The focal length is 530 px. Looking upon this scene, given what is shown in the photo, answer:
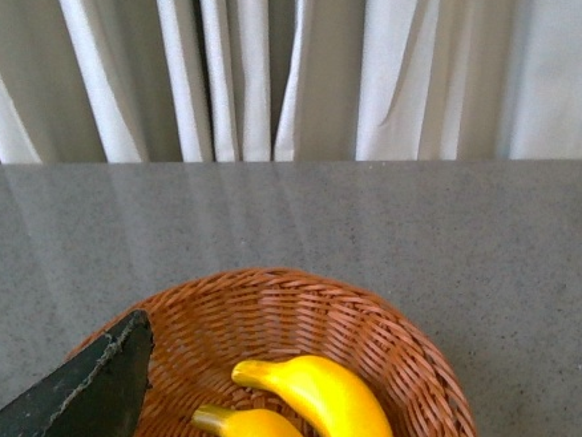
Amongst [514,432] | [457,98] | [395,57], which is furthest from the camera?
[457,98]

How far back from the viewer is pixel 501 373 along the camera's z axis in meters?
0.372

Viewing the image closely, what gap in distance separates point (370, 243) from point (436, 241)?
65 millimetres

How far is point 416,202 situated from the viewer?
563 mm

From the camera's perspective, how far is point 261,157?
2.164 ft

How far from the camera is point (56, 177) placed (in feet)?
2.152

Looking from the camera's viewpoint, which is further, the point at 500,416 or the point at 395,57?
the point at 395,57

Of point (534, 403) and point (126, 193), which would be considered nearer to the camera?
point (534, 403)

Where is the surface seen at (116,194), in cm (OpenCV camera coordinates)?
(-19.7, -2.7, 61.2)

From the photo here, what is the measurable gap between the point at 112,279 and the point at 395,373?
0.282 metres

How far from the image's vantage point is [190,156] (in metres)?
0.669

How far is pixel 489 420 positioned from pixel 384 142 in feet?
1.180

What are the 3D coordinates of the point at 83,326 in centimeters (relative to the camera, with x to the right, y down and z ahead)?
(-16.8, 8.7, 44.2)

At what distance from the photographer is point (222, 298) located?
37.0cm

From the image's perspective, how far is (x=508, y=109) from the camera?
2.008 feet

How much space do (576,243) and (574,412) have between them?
0.198m

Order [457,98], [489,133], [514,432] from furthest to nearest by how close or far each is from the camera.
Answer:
[489,133], [457,98], [514,432]

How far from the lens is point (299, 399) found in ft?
1.029

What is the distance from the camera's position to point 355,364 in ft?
1.150

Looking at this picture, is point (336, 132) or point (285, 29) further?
point (336, 132)

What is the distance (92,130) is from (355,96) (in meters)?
0.343

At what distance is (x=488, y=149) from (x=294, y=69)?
26.6 centimetres

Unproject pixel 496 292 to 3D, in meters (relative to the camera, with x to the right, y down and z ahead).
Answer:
(0.175, 0.063, 0.440)
